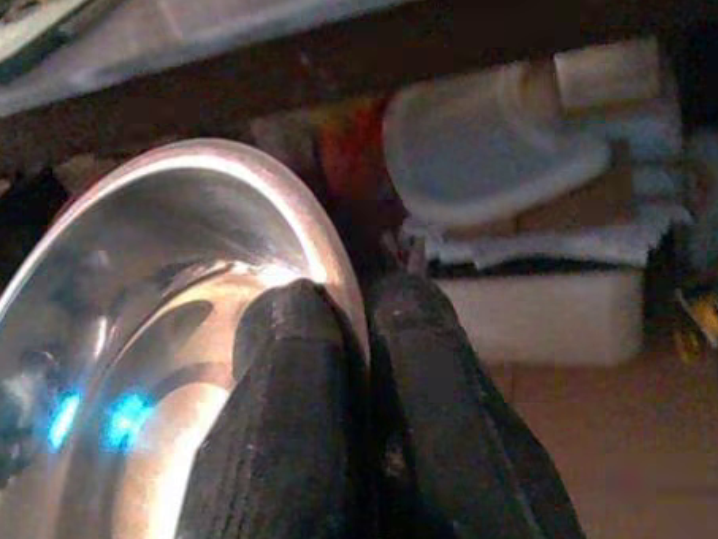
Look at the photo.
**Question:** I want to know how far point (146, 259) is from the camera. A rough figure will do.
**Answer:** Its depth is about 17 cm.

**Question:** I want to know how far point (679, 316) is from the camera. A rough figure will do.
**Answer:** Its depth is about 92 cm.

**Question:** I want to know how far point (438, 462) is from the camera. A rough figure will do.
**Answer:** Its depth is about 6 cm.

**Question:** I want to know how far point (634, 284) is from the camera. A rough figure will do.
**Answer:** Its depth is about 79 cm.

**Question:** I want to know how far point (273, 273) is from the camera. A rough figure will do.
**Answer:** Its depth is about 14 cm.

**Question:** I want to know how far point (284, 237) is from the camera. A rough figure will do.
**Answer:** Its depth is about 12 cm.

